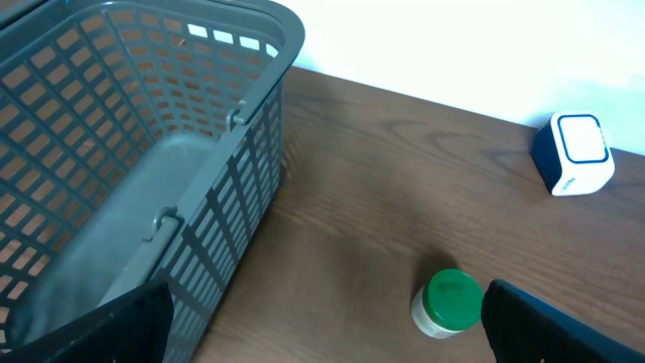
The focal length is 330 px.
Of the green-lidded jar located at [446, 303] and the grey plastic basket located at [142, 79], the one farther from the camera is the grey plastic basket.
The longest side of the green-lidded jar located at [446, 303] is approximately 93 millimeters.
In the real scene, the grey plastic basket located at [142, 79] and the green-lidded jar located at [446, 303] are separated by 497 millimeters, point to point.
